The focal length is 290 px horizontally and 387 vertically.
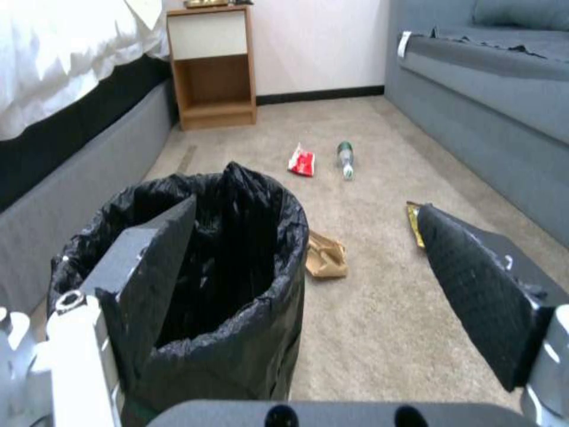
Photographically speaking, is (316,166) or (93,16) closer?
(93,16)

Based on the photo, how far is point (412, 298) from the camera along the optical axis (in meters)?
0.620

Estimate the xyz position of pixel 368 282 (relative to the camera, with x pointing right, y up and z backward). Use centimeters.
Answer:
(19.3, -11.8, -66.3)

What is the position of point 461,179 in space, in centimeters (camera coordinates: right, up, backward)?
(61.3, 8.8, -99.7)

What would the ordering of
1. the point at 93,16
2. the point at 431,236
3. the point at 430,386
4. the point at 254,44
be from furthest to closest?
the point at 254,44
the point at 93,16
the point at 430,386
the point at 431,236

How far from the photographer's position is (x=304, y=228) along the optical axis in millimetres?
299

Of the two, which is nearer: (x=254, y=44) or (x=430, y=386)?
(x=430, y=386)

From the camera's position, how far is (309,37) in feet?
5.669

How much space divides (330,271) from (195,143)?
97.9 centimetres

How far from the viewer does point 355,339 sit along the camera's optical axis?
21.86 inches

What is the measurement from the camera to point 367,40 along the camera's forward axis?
69.13 inches

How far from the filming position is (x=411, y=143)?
1.258 m

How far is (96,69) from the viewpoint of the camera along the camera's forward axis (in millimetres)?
803

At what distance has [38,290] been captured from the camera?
2.092ft

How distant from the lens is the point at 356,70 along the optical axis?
182.3cm

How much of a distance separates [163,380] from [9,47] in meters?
0.648

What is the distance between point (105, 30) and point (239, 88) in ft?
3.157

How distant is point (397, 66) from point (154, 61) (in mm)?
1293

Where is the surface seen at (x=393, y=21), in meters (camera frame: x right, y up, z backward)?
(0.619, 0.824, -1.639)

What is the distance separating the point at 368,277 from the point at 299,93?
1.374 meters

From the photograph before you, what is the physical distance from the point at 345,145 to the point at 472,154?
17.53 inches

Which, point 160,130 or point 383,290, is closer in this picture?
point 383,290

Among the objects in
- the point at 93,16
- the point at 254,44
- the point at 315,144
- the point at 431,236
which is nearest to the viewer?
the point at 431,236
